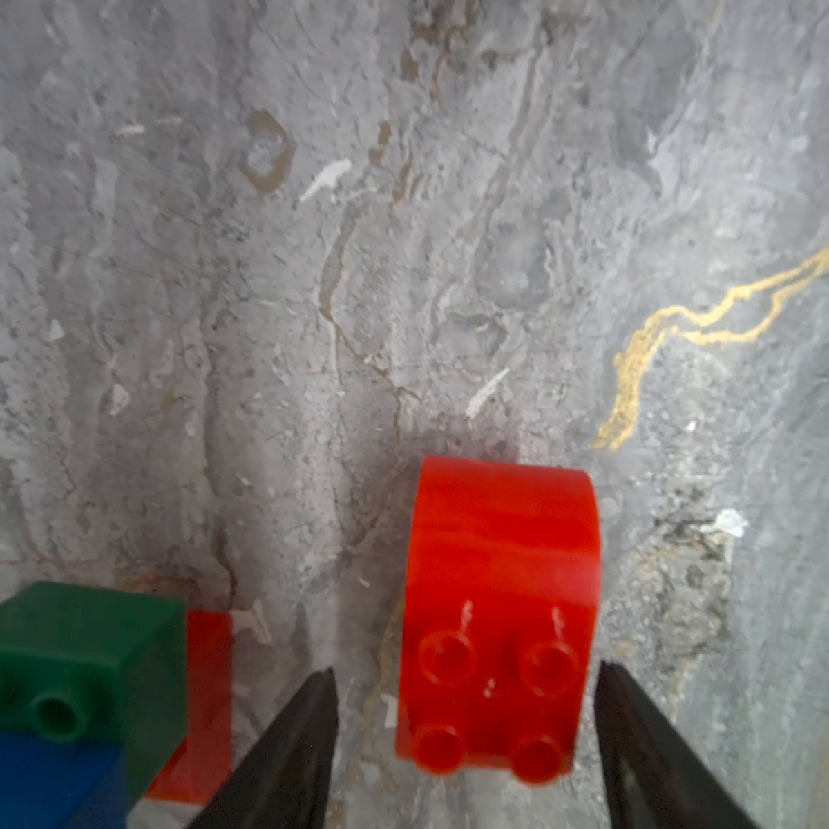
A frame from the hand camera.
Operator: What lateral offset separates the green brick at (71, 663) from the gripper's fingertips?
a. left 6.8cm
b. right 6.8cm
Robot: a
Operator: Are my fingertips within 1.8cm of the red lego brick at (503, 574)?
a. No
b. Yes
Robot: a
